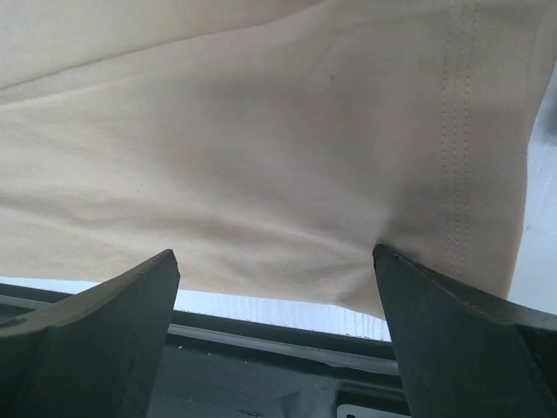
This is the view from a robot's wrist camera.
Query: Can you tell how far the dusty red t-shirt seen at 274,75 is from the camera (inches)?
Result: not found
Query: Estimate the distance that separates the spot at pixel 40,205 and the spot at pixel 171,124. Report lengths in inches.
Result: ~4.4 in
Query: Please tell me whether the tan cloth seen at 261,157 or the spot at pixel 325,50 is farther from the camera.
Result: the tan cloth seen at 261,157
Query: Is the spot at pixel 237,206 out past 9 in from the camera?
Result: no
